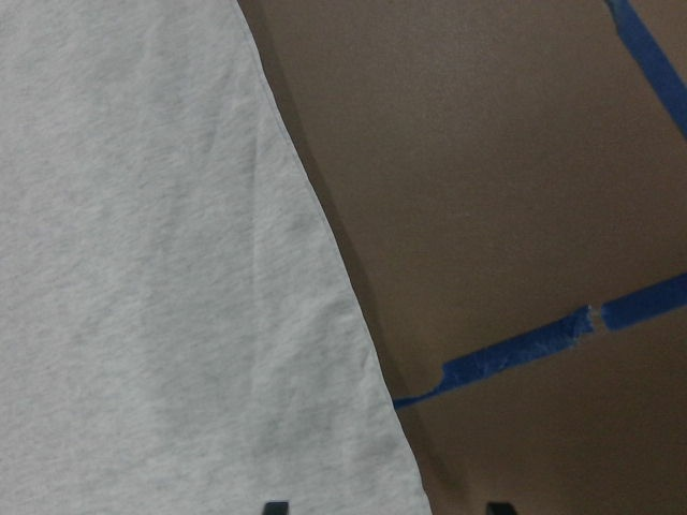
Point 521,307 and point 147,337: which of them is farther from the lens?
point 147,337

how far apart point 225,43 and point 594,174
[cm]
18.6 centimetres

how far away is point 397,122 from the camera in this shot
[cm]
21.8 centimetres

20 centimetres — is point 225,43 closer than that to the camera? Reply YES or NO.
NO

